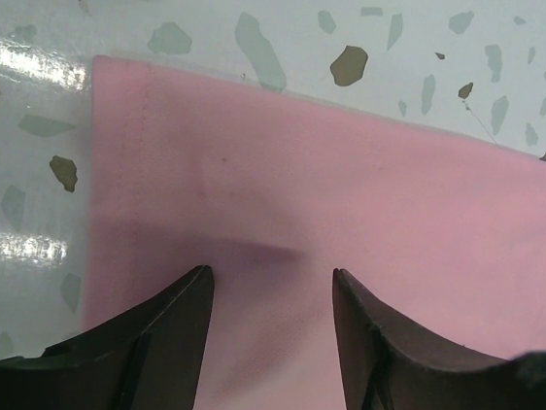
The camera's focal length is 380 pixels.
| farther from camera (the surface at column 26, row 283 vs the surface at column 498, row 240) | The surface at column 498, row 240 |
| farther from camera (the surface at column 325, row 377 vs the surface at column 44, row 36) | The surface at column 325, row 377 |
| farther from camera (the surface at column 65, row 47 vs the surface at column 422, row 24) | The surface at column 422, row 24 |
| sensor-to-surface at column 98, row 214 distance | 138 mm |
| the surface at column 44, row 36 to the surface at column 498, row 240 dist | 234 mm |
